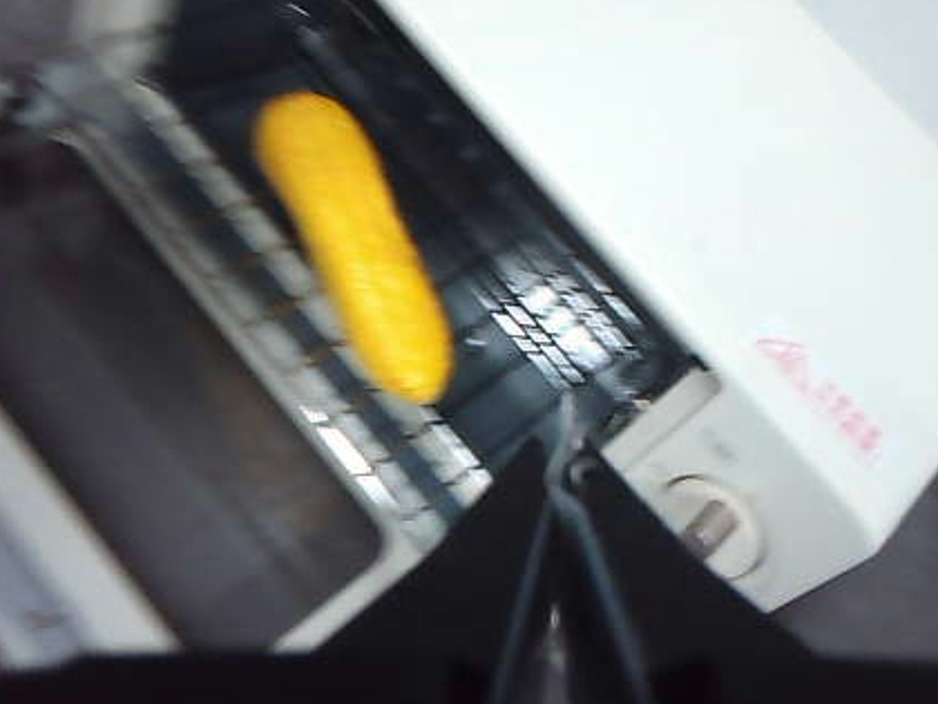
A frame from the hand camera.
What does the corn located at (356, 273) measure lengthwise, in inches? 5.2 inches
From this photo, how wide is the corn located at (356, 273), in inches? 1.4 inches
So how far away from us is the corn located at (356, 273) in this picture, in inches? 14.5 inches
